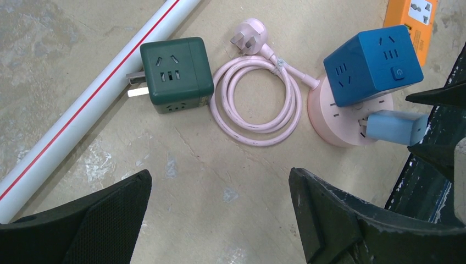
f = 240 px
Suppose a pointer is wrongly resting on the blue cube socket located at 372,67 instead of the green cube socket located at 175,60. To fix it, should it slide right or left in the picture?
[A] right
[B] left
B
Viewed from the camera, which direction does the light blue plug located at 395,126 move if it trades places with the green cube socket located at 175,60: right or left?
[A] left
[B] right
A
Camera's-eye view: which sideways move, left or right, would carry the gripper clear of the blue cube socket located at 372,67?
[A] left
[B] right
A
